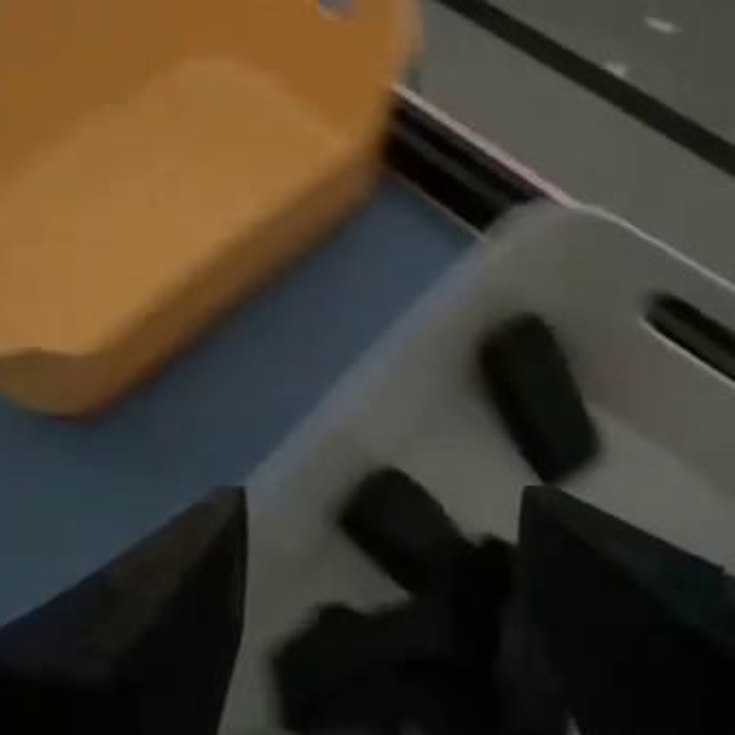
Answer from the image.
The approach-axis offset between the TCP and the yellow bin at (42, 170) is 23.3 centimeters.
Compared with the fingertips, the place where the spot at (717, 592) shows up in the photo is lower.
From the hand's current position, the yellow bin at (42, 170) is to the left.
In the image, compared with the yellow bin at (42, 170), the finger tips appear lower.
